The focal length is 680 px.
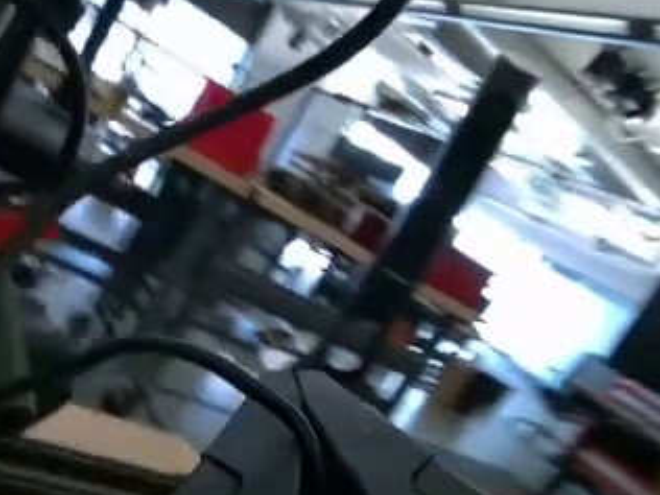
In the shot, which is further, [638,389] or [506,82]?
[638,389]

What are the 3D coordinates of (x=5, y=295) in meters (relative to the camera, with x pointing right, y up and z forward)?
(-0.069, -0.010, 0.137)

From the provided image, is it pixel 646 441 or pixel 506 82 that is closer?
pixel 506 82

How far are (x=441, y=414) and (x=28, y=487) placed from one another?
4.476 m

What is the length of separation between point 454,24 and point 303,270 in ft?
9.008

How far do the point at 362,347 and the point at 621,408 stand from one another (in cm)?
130.1

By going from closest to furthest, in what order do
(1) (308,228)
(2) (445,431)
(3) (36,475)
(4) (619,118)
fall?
1. (3) (36,475)
2. (1) (308,228)
3. (2) (445,431)
4. (4) (619,118)

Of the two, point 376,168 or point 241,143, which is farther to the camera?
point 376,168

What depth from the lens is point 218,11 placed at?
15.325 feet

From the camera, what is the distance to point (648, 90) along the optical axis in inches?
196.36

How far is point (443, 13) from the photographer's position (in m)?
4.821

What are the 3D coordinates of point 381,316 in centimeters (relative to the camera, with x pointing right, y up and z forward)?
(12.5, -17.9, 178.2)

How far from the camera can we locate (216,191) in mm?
2472

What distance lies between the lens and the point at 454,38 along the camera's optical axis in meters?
4.877

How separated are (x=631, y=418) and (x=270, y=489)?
277.5 cm

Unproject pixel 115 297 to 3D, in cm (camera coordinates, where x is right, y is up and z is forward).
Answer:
(-91.4, -21.3, 279.8)

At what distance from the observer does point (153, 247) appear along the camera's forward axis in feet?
8.860

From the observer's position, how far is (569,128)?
5074mm

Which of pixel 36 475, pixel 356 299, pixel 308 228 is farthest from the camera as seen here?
pixel 308 228

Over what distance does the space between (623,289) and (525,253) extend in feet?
2.316

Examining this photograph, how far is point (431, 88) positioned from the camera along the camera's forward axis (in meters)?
4.946

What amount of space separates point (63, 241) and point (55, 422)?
247.2 cm

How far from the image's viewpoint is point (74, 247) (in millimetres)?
2896
